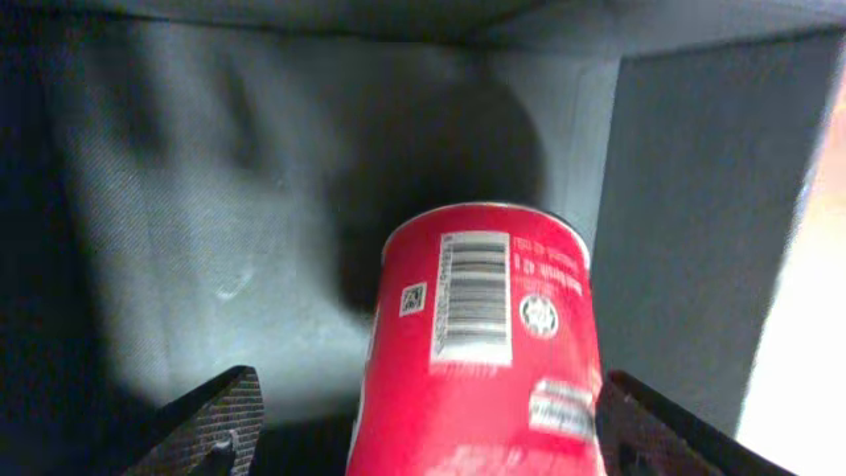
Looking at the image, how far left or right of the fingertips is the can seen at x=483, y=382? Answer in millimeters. Approximately 13 mm right.
